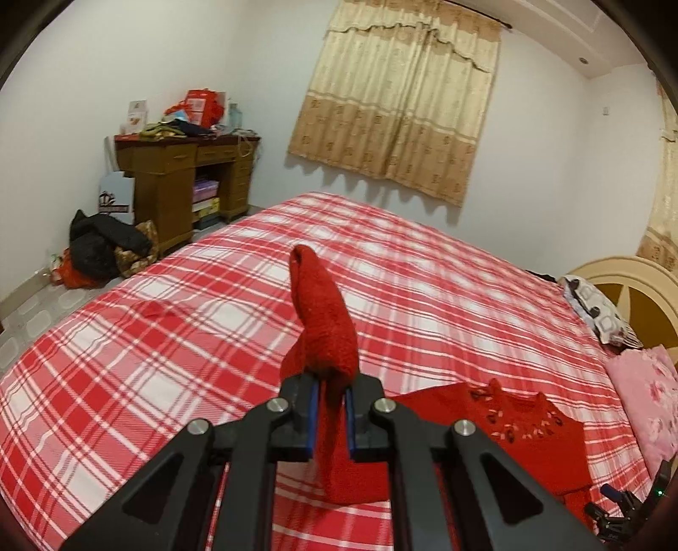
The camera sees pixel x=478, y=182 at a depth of 1.8 m.
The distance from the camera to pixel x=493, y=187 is 1.7 m.
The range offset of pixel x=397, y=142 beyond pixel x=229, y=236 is 1.1 m.
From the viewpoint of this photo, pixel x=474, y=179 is 1.8 m away.
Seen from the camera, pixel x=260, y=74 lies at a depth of 1.7 m.
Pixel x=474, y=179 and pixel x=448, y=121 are 0.5 m apart.
